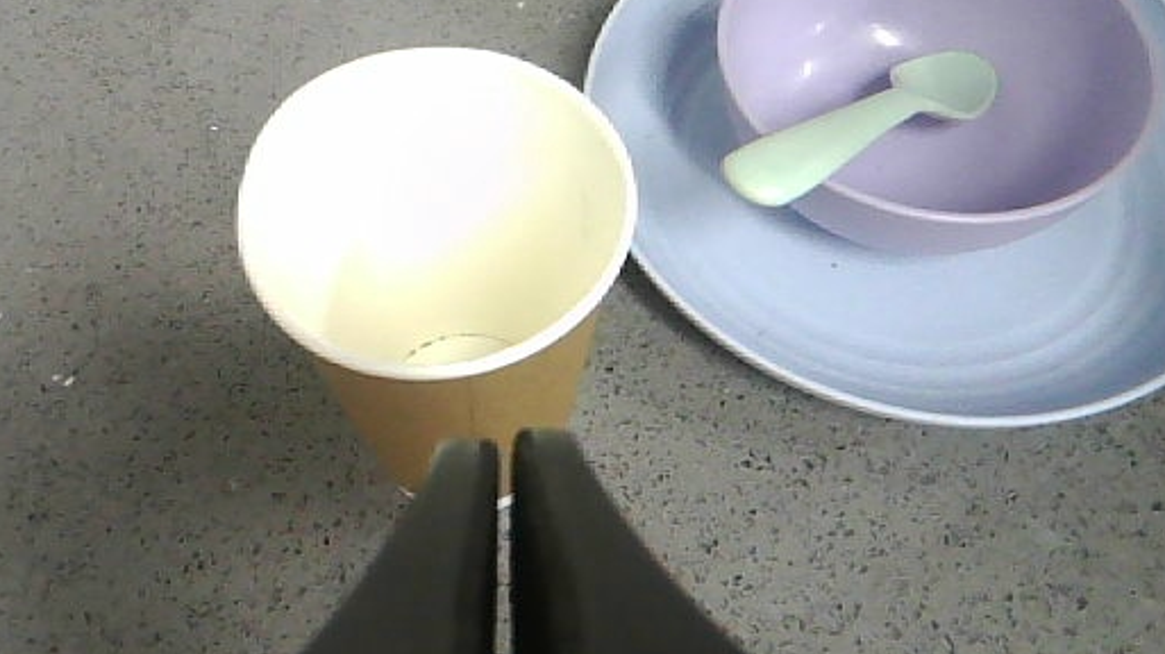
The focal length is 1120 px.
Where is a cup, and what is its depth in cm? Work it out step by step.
Pixel: (439, 196)
Edge pixels: (330, 73), (573, 399)
Size in pixels = √((573 − 330)² + (399 − 73)²) = 407 px
Actual size ≈ 9.9 cm
Distance from the camera = focal length × actual size ÷ size in pixels = 1120 × 9.9 ÷ 407 = 27.2 cm
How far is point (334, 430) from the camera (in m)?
0.356
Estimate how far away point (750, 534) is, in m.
0.333
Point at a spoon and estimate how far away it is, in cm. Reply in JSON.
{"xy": [773, 171], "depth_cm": 31.5}
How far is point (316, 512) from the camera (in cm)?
34.2
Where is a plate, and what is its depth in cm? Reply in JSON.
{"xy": [1054, 325], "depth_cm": 35.8}
